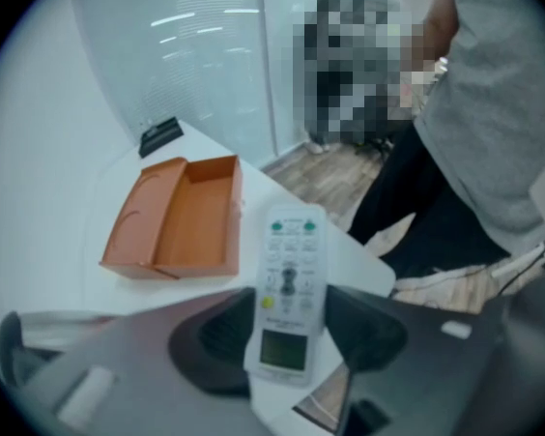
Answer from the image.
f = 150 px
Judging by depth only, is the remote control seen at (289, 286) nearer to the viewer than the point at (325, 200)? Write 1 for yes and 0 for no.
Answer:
1
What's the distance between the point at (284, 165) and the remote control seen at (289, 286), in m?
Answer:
Approx. 1.57 metres
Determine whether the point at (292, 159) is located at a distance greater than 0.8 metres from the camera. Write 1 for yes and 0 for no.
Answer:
1
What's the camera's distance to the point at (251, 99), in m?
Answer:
Approx. 0.97 metres
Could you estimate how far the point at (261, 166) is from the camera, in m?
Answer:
Approx. 1.50 metres
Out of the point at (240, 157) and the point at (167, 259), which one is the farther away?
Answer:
The point at (240, 157)
